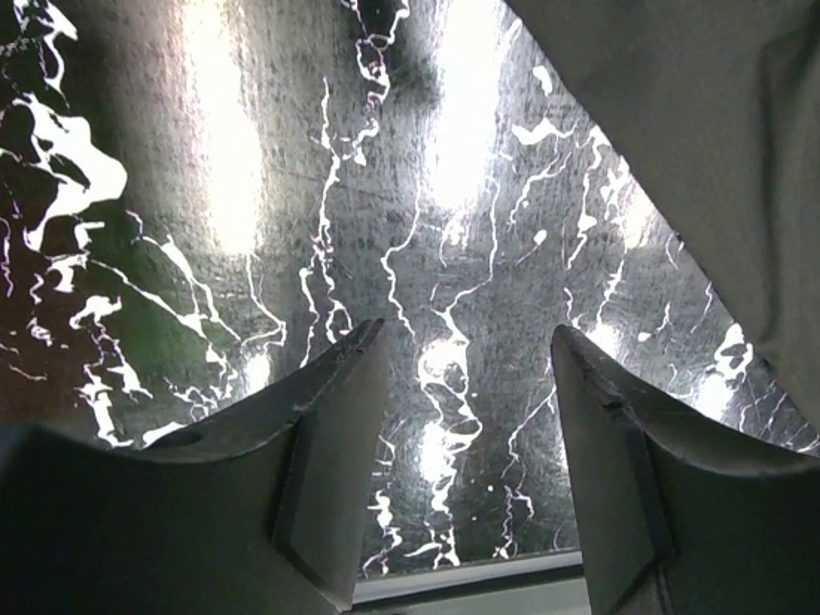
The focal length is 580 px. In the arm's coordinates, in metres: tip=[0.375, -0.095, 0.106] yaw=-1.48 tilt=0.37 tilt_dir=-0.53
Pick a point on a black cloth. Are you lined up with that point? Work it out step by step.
Black cloth: pixel (755, 48)
Spot straight below the gripper: (420, 186)
Error right in the image ≈ 0.131 m
Error up in the image ≈ 0.048 m
Image right, in the arm's axes = (cos(yaw), sin(yaw)) = (cos(-1.48), sin(-1.48)) = (0.091, -0.996)
Image up, in the arm's axes = (-sin(yaw), cos(yaw)) = (0.996, 0.091)
Move = error right × image right + error up × image up = 0.131 × (0.091, -0.996) + 0.048 × (0.996, 0.091) = (0.060, -0.126) m
Target = tip + move = (0.375, -0.095) + (0.060, -0.126) = (0.435, -0.221) m
Distance to move = √(0.060² + (-0.126)²) = 0.140 m
Lined up (within 0.02 m)? 0.140 ≥ 0.02, so no
